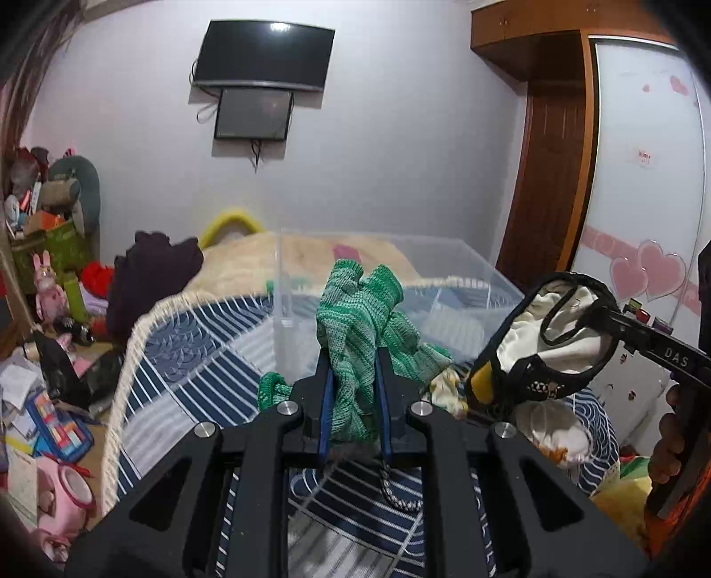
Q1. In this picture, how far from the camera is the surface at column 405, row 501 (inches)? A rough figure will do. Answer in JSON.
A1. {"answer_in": 6}

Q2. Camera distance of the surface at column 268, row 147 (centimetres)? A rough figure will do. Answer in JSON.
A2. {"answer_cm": 129}

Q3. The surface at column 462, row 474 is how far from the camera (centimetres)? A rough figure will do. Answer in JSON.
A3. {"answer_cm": 5}

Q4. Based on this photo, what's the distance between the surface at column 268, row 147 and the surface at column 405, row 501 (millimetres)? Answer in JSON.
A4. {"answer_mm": 1546}

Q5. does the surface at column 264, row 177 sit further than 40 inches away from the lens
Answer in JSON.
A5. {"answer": true}

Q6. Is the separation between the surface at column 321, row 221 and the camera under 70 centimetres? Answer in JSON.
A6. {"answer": false}

